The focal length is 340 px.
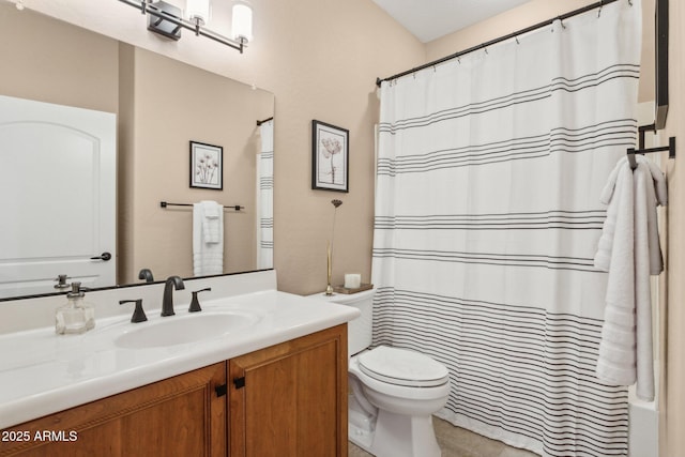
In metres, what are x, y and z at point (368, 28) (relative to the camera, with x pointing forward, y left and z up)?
(2.38, -0.18, 1.41)

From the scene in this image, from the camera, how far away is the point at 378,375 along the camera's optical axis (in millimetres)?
1595

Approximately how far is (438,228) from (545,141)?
72cm

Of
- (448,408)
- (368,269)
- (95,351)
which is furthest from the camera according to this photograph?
(368,269)

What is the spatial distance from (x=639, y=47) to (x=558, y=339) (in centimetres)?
134

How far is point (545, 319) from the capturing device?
1.67m

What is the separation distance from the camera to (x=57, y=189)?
3.72 feet

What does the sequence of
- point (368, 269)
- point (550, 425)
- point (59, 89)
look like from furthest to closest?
point (368, 269), point (550, 425), point (59, 89)

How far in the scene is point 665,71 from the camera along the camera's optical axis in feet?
2.88

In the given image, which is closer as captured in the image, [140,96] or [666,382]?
[666,382]

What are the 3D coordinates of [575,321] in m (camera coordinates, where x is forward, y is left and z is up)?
(1.57, -1.08, -0.43)

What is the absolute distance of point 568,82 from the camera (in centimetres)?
162

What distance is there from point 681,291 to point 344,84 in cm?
197

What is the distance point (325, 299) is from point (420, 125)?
126 centimetres

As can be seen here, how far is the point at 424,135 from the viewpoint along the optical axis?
2.17 metres

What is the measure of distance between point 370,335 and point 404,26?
234cm

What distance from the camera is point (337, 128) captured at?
7.09 feet

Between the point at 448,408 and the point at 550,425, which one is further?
the point at 448,408

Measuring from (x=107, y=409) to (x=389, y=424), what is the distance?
1.34 meters

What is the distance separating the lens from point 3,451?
0.65m

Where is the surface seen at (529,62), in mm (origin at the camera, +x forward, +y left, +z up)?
(1761, -973, 865)

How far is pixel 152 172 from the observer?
1.35 meters
